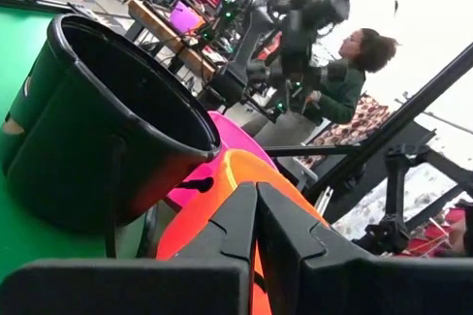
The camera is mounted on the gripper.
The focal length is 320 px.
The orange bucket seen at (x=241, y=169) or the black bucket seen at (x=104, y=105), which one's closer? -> the black bucket
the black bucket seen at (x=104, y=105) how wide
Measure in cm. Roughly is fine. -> Around 14 cm across.
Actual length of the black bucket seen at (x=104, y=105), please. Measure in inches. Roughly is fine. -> I'd put the black bucket seen at (x=104, y=105) at 8 in.
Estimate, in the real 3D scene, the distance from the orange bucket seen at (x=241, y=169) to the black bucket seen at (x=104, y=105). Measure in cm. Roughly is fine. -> It's about 17 cm.
